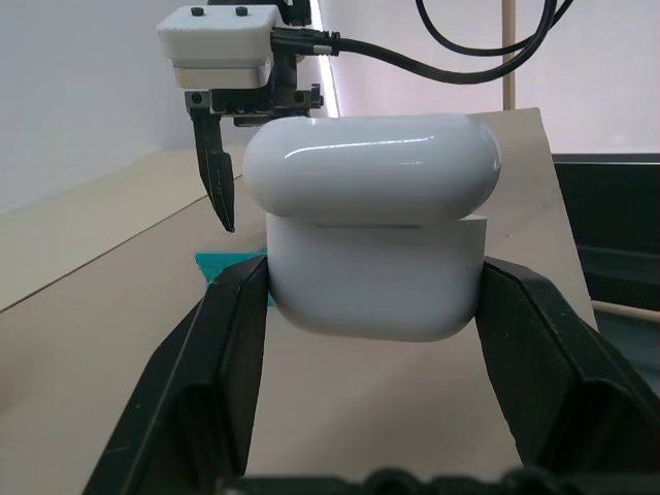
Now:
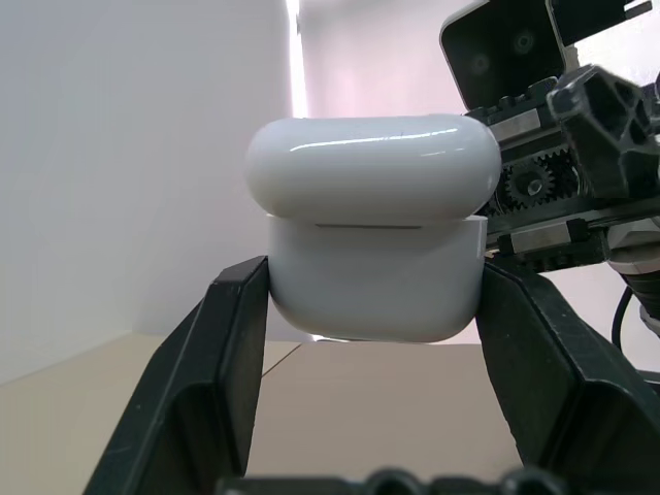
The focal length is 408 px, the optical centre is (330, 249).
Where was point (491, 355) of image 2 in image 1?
on the gripper
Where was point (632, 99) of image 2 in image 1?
moved
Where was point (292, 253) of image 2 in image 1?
moved
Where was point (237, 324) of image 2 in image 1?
on the gripper
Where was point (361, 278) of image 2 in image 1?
moved
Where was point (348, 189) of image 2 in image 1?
moved
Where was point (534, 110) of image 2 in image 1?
out of view
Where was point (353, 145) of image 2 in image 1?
moved
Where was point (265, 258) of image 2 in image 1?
on the gripper
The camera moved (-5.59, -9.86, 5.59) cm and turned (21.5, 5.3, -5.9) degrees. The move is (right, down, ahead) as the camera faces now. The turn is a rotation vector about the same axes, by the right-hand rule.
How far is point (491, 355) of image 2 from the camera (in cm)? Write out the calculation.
In image 1: it moves with the camera, so can't triangulate
Depth by eye ≈ 8.5 cm
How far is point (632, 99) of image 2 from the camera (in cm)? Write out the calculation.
In image 1: it moved, so can't triangulate
Depth by eye ≈ 9.3 cm
